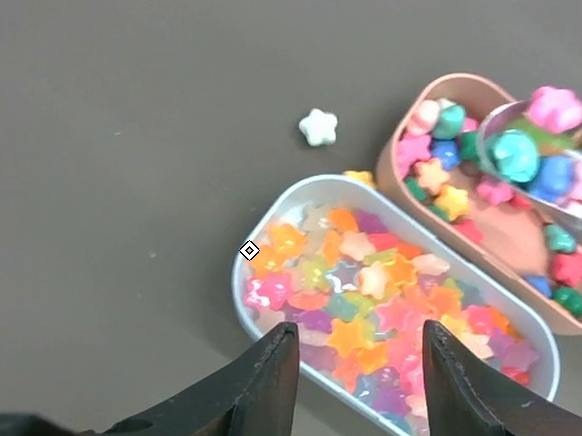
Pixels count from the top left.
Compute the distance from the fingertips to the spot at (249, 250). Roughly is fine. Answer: Approximately 12 centimetres.
